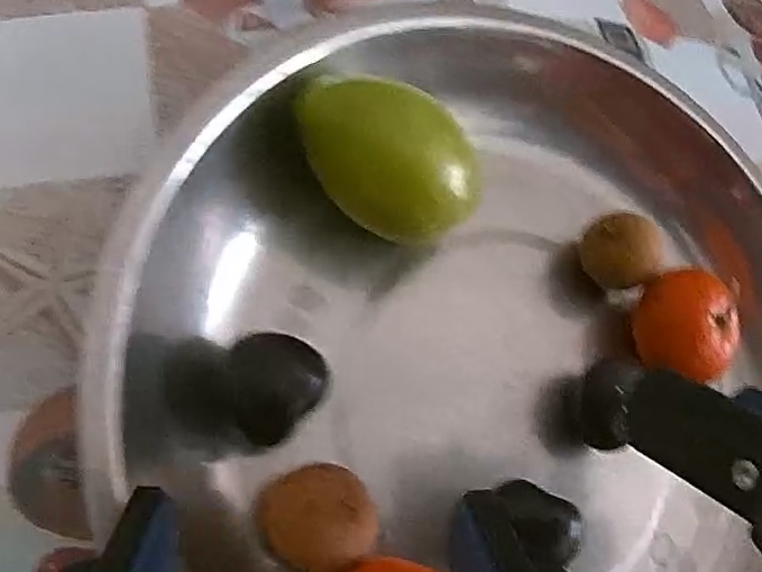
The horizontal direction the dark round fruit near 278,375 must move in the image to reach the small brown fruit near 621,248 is right.
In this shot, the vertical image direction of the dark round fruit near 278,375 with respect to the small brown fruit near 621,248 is down.
